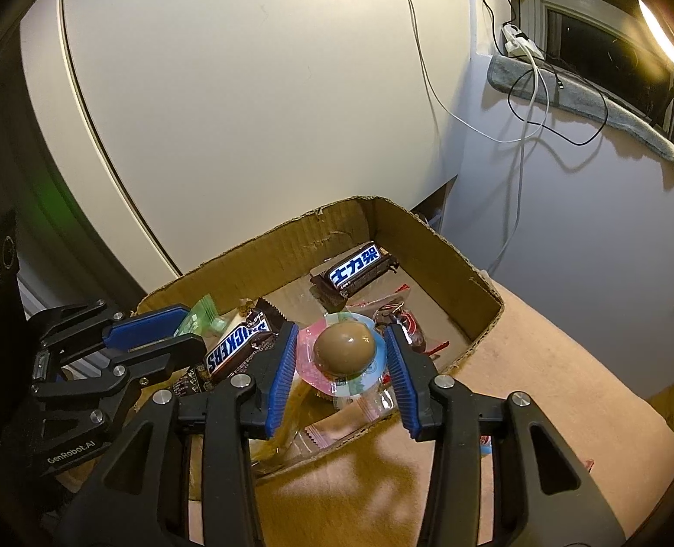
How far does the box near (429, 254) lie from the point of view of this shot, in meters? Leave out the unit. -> 0.211
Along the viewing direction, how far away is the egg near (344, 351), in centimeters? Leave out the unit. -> 10.5
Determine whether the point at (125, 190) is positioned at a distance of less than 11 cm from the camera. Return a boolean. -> False
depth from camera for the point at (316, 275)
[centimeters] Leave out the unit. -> 24.5
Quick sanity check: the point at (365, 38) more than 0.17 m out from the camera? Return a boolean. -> True
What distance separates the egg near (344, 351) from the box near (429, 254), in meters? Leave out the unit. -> 0.137
